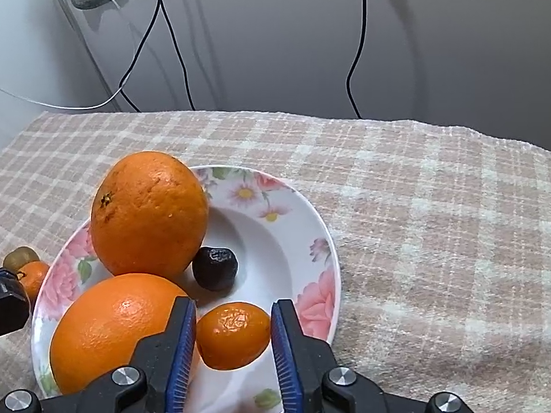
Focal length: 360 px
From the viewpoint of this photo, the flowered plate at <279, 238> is 0.194 meters away.
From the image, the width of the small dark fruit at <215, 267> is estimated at 0.025 meters.
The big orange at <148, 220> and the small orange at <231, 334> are 0.073 meters apart.
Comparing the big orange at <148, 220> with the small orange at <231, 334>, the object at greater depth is the big orange.
